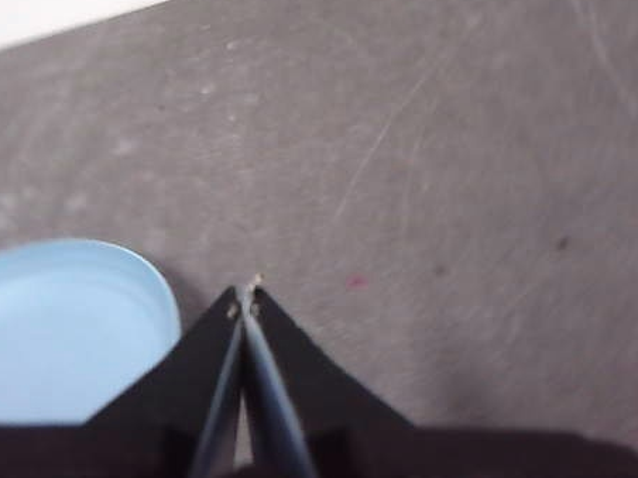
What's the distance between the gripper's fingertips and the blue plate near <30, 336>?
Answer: ~231 mm.
